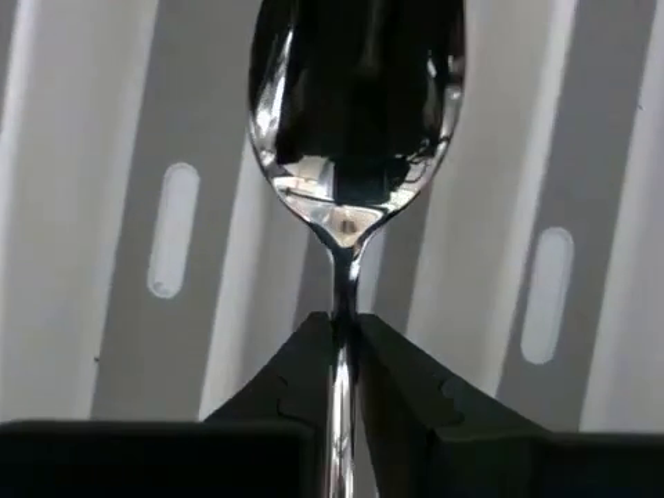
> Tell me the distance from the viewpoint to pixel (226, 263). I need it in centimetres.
Estimated at 13.4 centimetres.
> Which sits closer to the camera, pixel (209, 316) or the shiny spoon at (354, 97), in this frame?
The shiny spoon at (354, 97) is closest.
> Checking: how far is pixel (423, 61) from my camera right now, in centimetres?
Maybe 10.2 centimetres.
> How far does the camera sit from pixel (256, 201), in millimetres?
Depth: 134 millimetres.
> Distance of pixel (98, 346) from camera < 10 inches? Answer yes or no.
Yes.
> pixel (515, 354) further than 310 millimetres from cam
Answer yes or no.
No.
